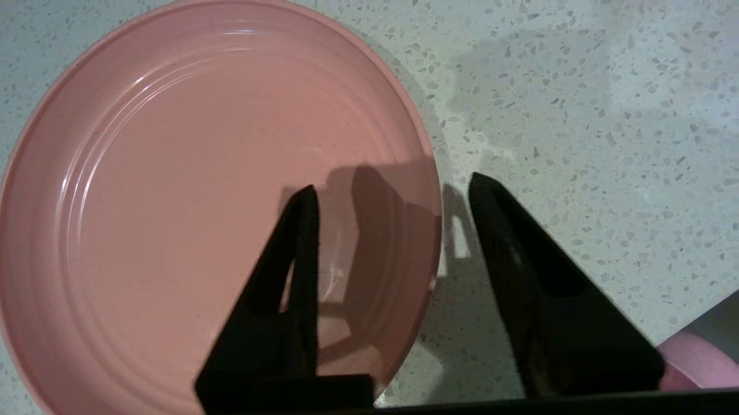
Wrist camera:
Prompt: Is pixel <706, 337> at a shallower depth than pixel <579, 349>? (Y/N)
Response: N

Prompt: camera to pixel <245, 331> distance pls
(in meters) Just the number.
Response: 0.08

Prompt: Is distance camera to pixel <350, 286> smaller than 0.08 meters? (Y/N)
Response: N

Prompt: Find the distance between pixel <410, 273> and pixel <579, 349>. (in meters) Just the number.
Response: 0.09

